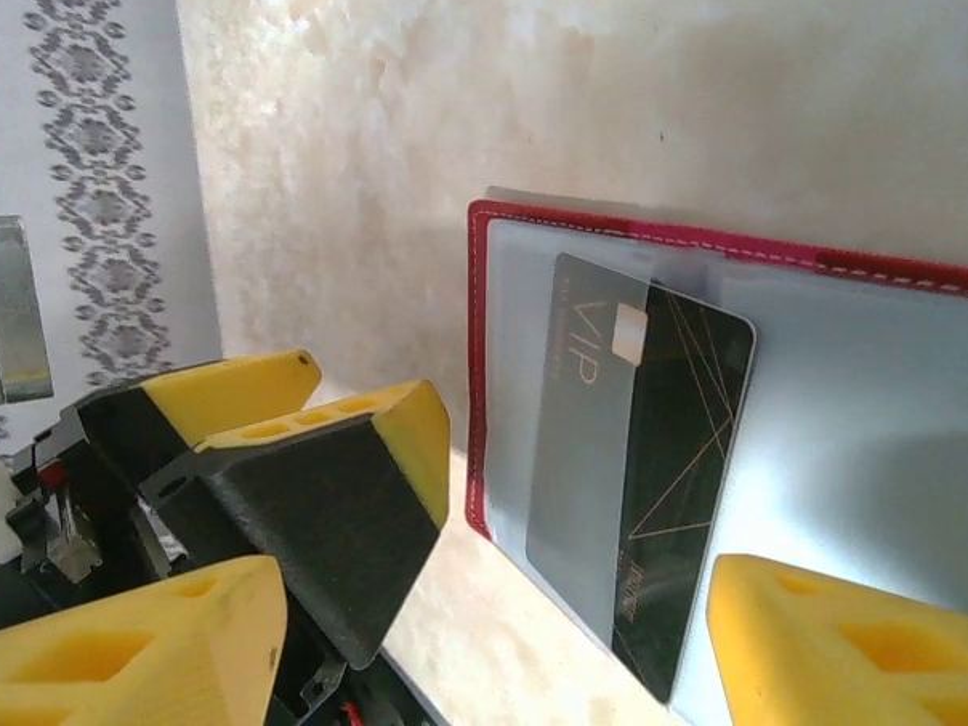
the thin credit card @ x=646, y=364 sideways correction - 30 mm right
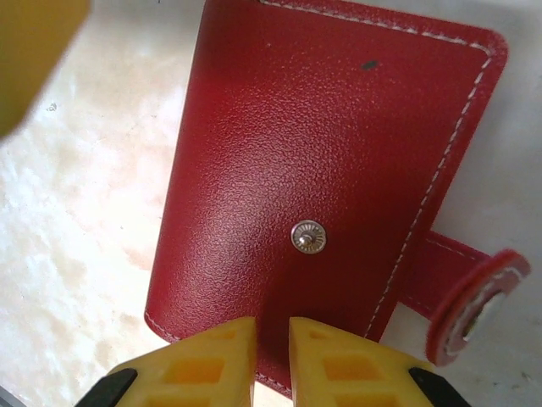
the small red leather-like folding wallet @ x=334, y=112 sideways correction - 14 mm right
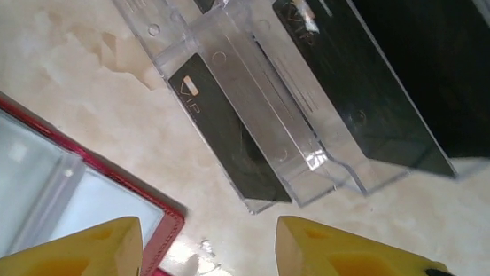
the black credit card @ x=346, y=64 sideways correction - 56 mm right
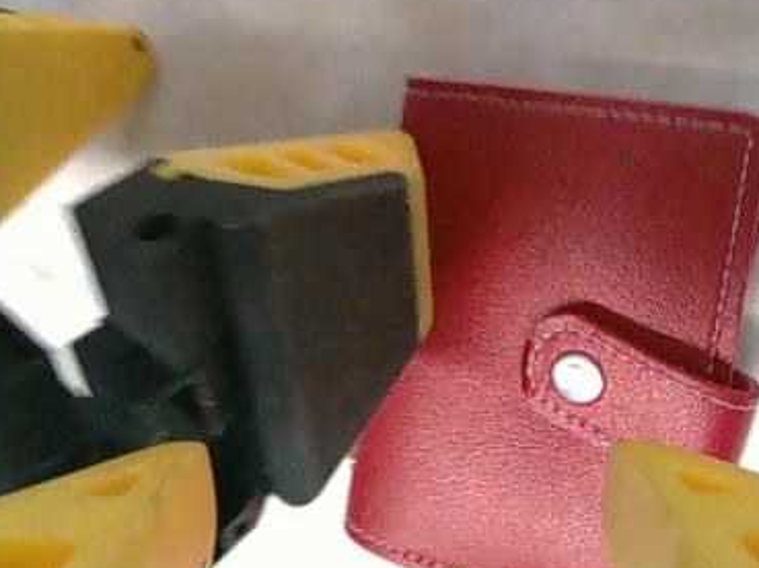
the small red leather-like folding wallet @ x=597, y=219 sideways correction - 35 mm right
